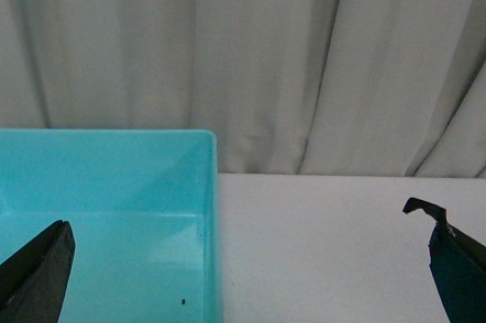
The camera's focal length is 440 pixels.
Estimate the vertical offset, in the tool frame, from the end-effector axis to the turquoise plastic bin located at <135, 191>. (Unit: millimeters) It's 212 mm down.
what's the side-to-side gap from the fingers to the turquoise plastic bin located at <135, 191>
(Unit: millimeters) Something like 78 mm to the left.
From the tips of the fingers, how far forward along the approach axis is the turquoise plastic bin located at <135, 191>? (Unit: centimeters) About 28.6 cm.
